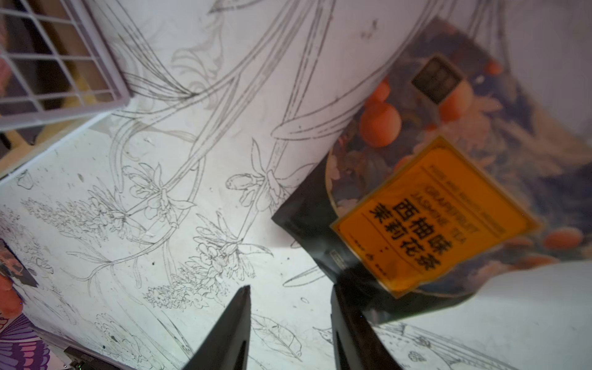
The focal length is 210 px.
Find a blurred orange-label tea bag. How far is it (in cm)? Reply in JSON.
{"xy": [432, 208], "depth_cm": 6.6}
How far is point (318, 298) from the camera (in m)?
0.114
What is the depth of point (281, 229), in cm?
10.3
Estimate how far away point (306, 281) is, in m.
0.112
